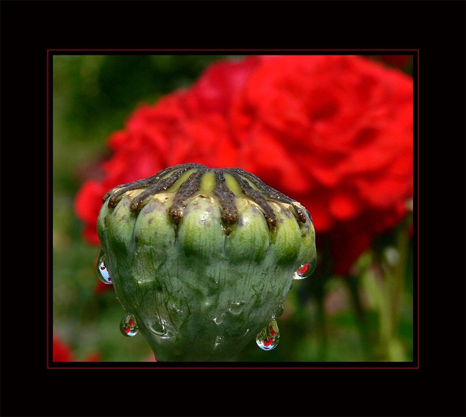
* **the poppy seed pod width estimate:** 3 cm
